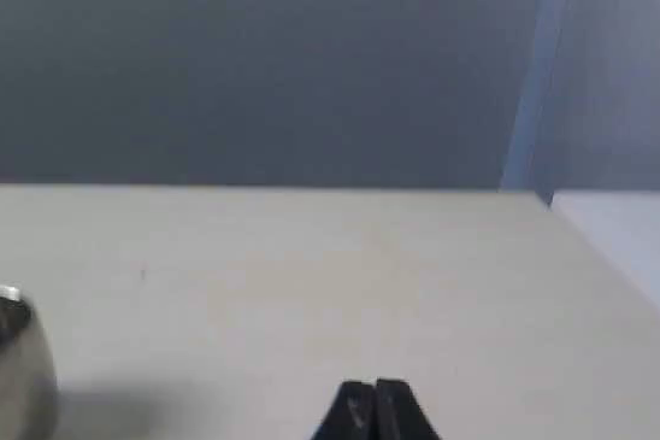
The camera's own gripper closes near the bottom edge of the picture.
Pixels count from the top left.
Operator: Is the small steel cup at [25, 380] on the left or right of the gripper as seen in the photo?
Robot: left
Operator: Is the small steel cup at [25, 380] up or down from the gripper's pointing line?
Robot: down
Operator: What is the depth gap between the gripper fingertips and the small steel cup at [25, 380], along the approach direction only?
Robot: 177 mm
